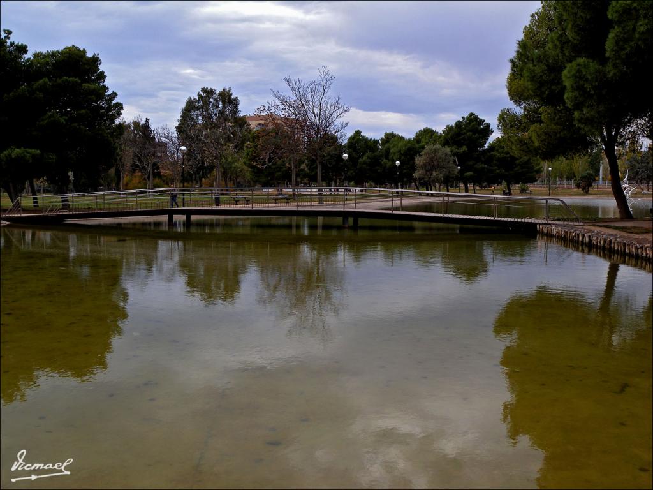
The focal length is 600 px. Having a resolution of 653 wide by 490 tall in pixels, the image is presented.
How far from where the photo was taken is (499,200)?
58.9 metres

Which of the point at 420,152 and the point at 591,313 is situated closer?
the point at 591,313

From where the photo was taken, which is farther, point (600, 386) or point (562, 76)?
point (562, 76)

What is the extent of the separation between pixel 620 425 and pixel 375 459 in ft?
8.08

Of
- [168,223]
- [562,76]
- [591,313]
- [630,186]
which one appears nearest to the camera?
[591,313]

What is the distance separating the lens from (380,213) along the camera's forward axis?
25.3m

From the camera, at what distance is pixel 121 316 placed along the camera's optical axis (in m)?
10.1

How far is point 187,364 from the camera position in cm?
744

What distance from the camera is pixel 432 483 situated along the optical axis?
4.67 meters

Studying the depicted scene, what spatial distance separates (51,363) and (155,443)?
115 inches

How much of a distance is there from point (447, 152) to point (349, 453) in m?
58.7

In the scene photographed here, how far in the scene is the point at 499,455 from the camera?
16.8ft

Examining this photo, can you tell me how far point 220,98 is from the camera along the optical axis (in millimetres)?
78250

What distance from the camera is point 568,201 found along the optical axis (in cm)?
5578

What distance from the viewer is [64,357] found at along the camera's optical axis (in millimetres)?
7746

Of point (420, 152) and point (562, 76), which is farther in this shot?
point (420, 152)

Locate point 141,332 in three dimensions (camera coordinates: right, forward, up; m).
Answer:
(-2.81, 9.09, -1.32)

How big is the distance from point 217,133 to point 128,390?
59536mm

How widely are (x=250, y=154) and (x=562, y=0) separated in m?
48.7

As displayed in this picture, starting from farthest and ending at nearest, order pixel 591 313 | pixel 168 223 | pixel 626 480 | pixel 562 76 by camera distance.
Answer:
1. pixel 168 223
2. pixel 562 76
3. pixel 591 313
4. pixel 626 480

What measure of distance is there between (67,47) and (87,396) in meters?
37.8

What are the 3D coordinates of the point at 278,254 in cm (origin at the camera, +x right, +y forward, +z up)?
(-151, 1883, -29)

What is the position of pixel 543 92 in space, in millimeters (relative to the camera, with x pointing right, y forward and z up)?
(9204, 25406, 6474)
